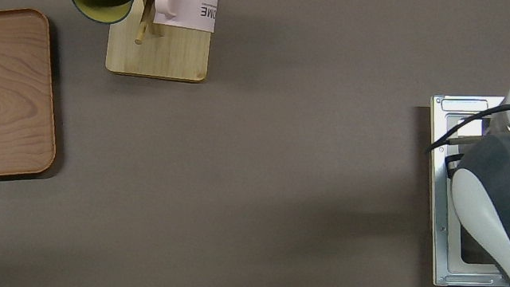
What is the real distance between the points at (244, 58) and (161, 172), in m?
0.227
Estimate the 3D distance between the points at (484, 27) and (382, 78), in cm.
18.4
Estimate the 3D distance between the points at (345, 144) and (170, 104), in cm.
28.4
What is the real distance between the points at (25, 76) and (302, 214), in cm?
48.5
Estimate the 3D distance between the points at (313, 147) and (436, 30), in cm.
28.0
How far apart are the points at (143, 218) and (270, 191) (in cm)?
20.2
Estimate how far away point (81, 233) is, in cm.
84.7
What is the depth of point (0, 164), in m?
0.846
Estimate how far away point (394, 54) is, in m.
0.876
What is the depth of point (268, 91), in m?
0.874
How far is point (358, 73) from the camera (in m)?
0.877
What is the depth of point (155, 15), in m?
0.709
